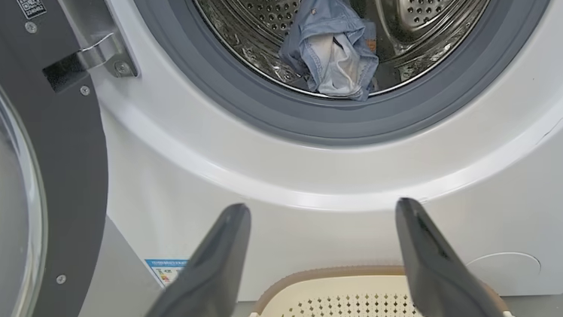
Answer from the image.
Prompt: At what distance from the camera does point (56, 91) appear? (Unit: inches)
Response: 10.6

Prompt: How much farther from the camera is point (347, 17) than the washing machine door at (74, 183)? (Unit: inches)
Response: 3.9

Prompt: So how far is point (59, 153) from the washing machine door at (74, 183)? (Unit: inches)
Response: 1.1

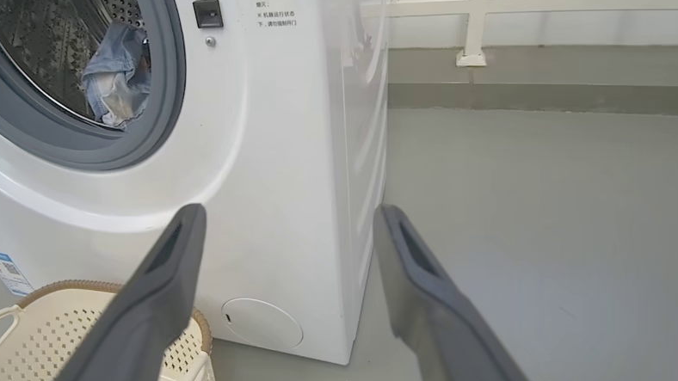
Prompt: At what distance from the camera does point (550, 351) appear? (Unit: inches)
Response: 22.0

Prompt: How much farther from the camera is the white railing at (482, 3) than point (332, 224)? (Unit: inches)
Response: 22.1

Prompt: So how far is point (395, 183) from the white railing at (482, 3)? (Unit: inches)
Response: 18.2

